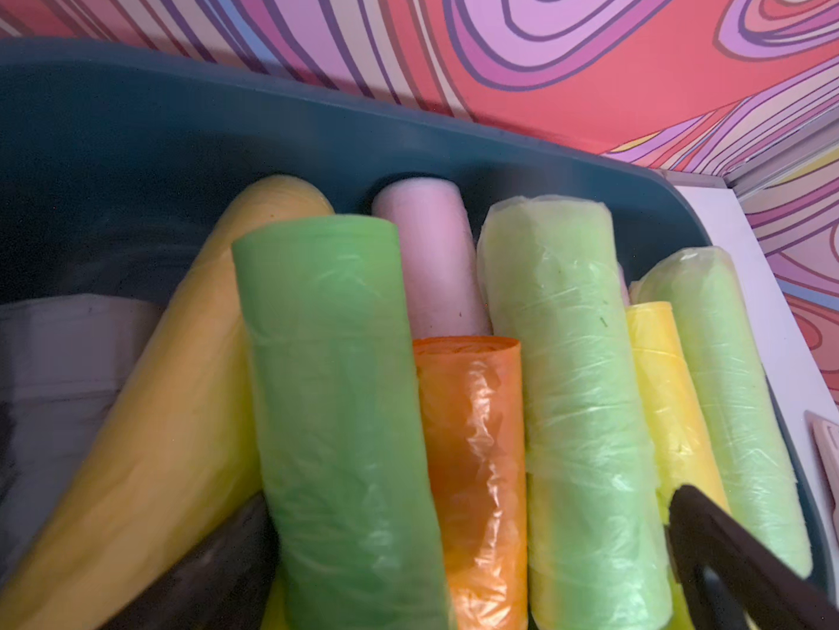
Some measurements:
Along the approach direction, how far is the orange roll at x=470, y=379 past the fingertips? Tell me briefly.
3.4 cm along the approach axis.

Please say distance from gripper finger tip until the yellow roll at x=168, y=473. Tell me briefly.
Something like 6.8 cm.

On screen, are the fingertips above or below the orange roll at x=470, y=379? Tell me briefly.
In the photo, the fingertips are below the orange roll at x=470, y=379.

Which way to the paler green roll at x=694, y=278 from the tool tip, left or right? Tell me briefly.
From what I can see, right.

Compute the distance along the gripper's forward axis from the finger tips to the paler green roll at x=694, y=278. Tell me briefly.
Estimated 12.5 cm.

